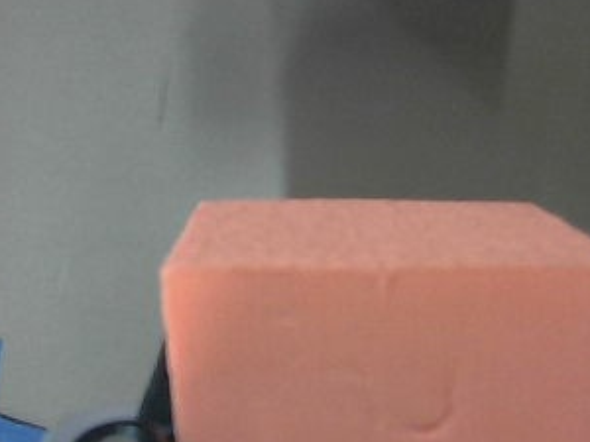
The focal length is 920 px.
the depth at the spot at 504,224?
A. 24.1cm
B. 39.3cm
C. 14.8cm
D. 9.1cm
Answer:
C
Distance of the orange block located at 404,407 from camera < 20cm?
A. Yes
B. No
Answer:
A
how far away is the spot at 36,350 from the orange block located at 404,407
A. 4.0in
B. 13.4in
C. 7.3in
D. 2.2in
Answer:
C
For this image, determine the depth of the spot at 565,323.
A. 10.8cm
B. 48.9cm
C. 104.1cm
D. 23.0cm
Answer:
A
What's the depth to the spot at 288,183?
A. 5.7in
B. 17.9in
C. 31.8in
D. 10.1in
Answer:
D
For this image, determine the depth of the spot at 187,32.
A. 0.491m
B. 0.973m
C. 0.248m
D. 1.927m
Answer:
C
